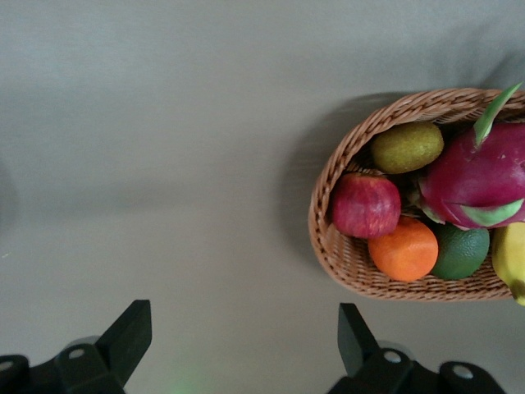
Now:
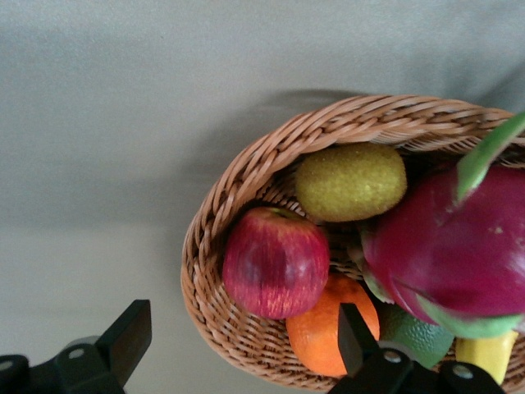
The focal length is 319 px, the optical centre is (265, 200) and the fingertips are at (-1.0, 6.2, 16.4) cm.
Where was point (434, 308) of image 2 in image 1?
[473, 210]
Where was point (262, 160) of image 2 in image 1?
[358, 139]
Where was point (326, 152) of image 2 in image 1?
[391, 130]
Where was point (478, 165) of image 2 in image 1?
[486, 123]
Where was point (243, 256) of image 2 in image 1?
[350, 200]
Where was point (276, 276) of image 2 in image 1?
[373, 207]
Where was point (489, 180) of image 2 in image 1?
[493, 131]
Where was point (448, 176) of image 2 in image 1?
[469, 133]
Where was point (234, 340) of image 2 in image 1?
[340, 265]
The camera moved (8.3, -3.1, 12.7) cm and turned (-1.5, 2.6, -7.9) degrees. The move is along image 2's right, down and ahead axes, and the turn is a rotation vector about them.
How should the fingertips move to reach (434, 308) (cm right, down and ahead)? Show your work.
In image 1: (473, 210)
Lens distortion: small
Without the rotation = (473, 210) rotated by (1.5, -2.6, 7.9) degrees = (450, 228)
Disparity in y = 228 − 308 = -80 px
Pixels from centre = 228 − 200 = 28 px
Depth = (focal length × move down − pixels from centre × move ahead) / disparity = (319 × (-3.1) − 28 × 12.7) / (-80) = (-988.9 − 355.6) / (-80) = -1344.5 / (-80) = 16.8 cm
Right of the camera = (x − centre x) × depth / focal length = (434 − 265) × 16.8 / 319 = 8.9 cm
Down from the camera = (y − centre y) × depth / focal length = (308 − 200) × 16.8 / 319 = 5.7 cm
Offset = (right, down, depth) − fingertips = (8.9, 5.7, 16.8) − (-1.0, 6.2, 16.4) = (9.9, -0.5, 0.4) cm
Between the fingers? no
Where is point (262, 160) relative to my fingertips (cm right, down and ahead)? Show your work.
In image 1: (358, 139)
Lens distortion: small
Without the rotation = (358, 139) rotated by (1.5, -2.6, 7.9) degrees = (351, 143)
Disparity in x = 351 − 262 = 89 px
Pixels from centre = 351 − 265 = 86 px
Depth = (focal length × move right − pixels from centre × move ahead) / disparity = (319 × 8.3 − 86 × 12.7) / 89 = (2647.7 − 1092.2) / 89 = 1555.5 / 89 = 17.5 cm
Right of the camera = (x − centre x) × depth / focal length = (262 − 265) × 17.5 / 319 = -0.2 cm
Down from the camera = (y − centre y) × depth / focal length = (160 − 200) × 17.5 / 319 = -2.2 cm
Offset = (right, down, depth) − fingertips = (-0.2, -2.2, 17.5) − (-1.0, 6.2, 16.4) = (0.8, -8.4, 1.1) cm
Between the fingers? no
